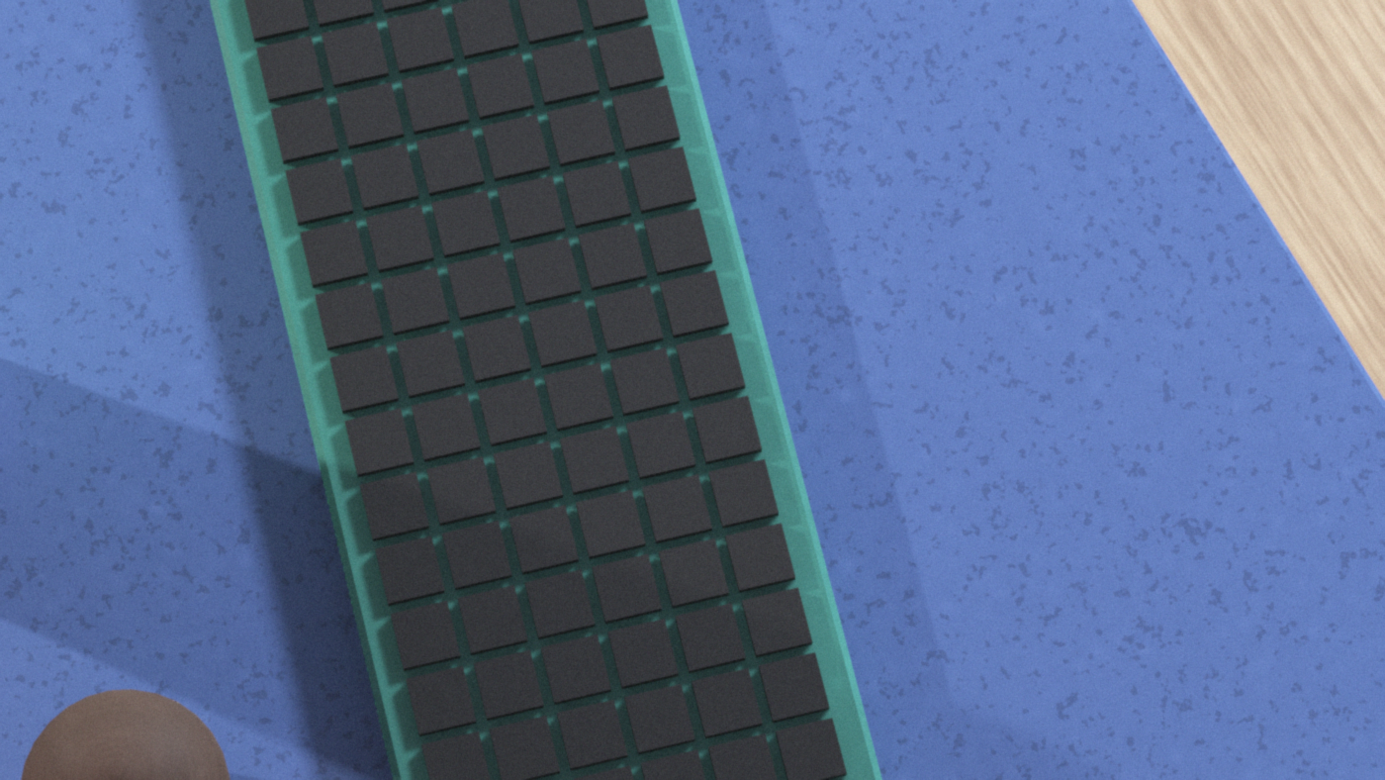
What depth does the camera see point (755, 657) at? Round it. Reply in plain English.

Close to 1.4 m.

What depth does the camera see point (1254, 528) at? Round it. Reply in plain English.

Close to 1.5 m.

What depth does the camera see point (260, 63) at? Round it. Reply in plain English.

Close to 1.5 m.

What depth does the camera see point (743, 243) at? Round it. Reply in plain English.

Close to 1.5 m.

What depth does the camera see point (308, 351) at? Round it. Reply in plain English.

Close to 1.5 m.

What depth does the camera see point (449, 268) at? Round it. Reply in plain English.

Close to 1.5 m.

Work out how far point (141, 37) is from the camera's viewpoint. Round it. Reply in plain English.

I'd say 1.5 m.

